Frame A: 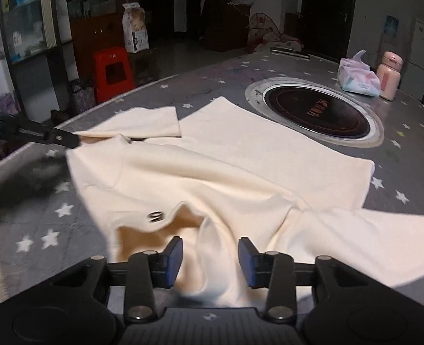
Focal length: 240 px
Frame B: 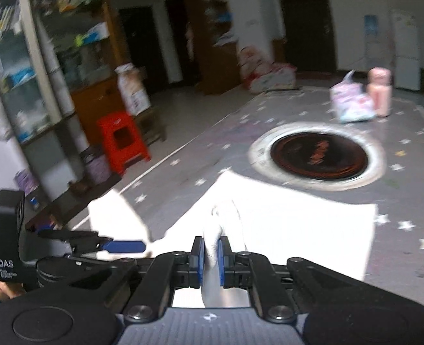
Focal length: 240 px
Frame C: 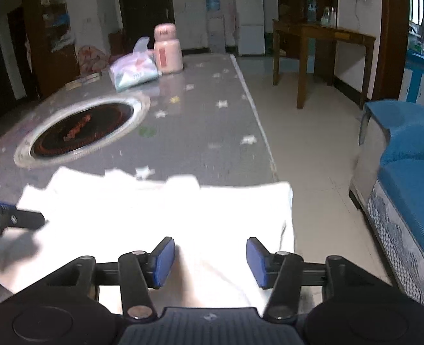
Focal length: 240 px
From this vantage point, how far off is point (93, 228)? 18.7 centimeters
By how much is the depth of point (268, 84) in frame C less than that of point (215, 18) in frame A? 65.4 centimeters
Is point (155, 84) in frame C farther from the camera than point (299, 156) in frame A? Yes
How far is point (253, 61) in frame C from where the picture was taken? 375.9 centimeters
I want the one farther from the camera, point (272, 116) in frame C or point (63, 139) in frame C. Point (272, 116) in frame C
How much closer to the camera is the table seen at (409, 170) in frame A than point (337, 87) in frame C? 217.8 centimeters
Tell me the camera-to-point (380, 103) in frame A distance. 54.3 centimeters
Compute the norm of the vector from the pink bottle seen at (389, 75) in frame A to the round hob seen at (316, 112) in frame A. 37.7 centimeters
